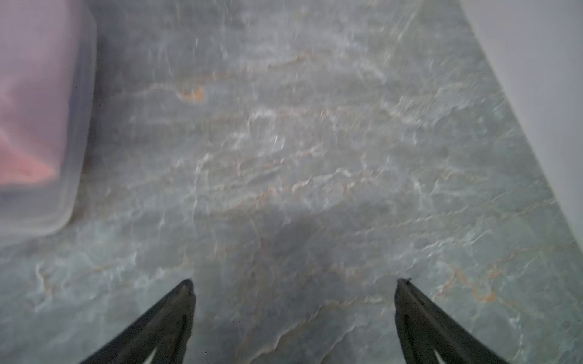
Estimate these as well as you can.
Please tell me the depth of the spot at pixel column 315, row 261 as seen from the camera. It's 134 mm away.
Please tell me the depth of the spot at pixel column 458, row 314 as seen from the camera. It's 134 mm away.
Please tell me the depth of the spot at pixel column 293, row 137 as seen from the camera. It's 164 mm away.
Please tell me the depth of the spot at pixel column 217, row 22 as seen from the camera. It's 198 mm away.
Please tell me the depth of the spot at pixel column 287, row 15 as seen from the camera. It's 215 mm away.
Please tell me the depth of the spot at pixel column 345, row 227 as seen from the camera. It's 144 mm away.
